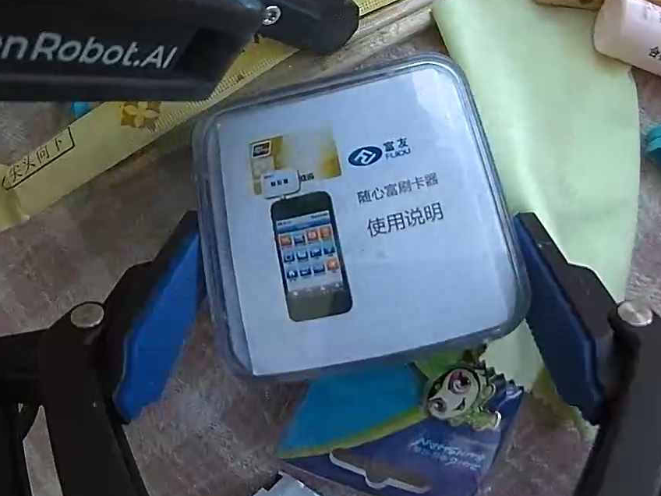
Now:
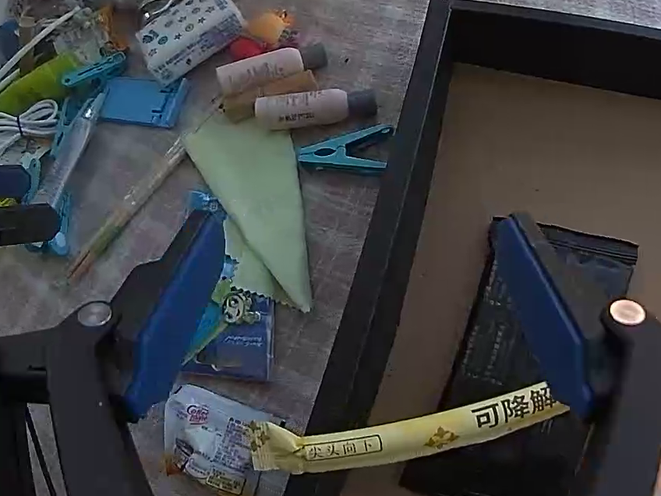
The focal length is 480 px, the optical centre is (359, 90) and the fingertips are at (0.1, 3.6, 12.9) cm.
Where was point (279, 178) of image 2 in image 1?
[608, 157]
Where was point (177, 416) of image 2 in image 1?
out of view
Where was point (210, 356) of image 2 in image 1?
[372, 461]
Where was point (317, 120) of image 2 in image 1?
out of view
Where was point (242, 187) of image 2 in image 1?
[537, 143]
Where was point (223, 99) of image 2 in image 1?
out of view
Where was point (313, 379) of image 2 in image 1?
out of view
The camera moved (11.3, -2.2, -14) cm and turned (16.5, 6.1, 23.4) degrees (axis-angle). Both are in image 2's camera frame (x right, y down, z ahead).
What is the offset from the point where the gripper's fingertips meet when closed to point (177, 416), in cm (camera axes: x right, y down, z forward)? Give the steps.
Same point in image 1: out of view, so can't triangulate
Depth by eye ~ 18.8 cm
Right of the camera ~ -9.2 cm
Down from the camera ~ 16.4 cm
Offset = (right, down, depth) - fingertips = (-9.2, 16.4, 18.8) - (0.1, 3.6, 12.9) = (-9.3, 12.8, 5.9) cm
Would the fingertips close on that exact spot? no
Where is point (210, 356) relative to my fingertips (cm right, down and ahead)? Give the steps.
Same point in image 1: (372, 461)
Lens distortion: significant, but it mostly cancels in the depth
With the camera's turn undone = (372, 461) rotated by (-16.5, -6.1, -23.4) degrees = (544, 698)
Disparity in y = 698 - 356 = 342 px
Pixels from centre = 698 - 90 = 608 px
Depth = (focal length * move down - pixels from centre * move ahead) / disparity = (480 * (-2.2) - 608 * (-14)) / 342 = (-1056 - (-8512)) / 342 = 7456 / 342 = 21.8 cm
Right of the camera ~ -8.0 cm
Down from the camera ~ 14.2 cm
Offset = (right, down, depth) - fingertips = (-8.0, 14.2, 21.8) - (0.1, 3.6, 12.9) = (-8.1, 10.6, 8.9) cm
Would the fingertips close on that exact spot? no
